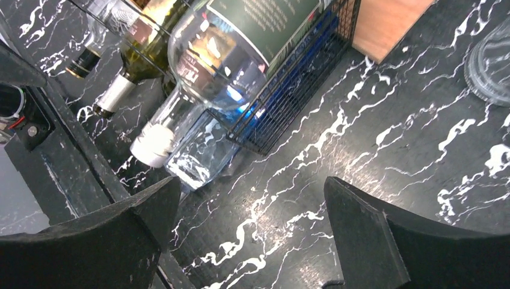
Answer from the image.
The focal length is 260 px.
Question: Would it be wrong to say the wooden board at (388, 16) is in the left half of the picture?
[A] yes
[B] no
Answer: A

Question: Within the frame, could more equal-width items be lined up side by side to the right of the wooden board at (388, 16) than to its left?
[A] yes
[B] no
Answer: B

